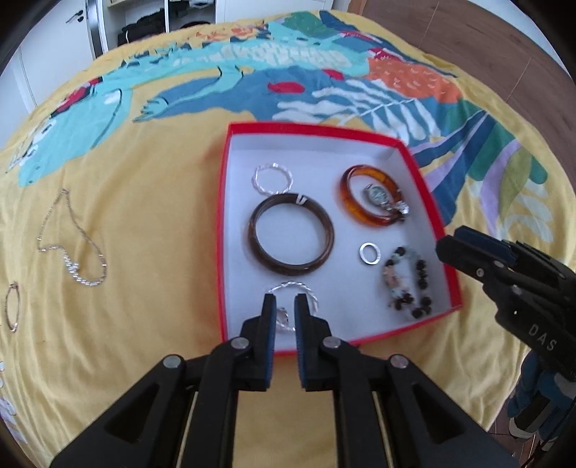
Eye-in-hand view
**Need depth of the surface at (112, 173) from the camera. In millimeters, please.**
Around 192 mm.

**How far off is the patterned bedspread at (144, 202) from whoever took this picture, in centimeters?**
Around 18.4 cm.

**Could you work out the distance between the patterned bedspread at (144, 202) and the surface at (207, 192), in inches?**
Around 2.6 in.

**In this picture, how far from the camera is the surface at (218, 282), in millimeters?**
Around 135 mm.

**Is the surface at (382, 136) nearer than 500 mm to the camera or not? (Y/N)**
Y.

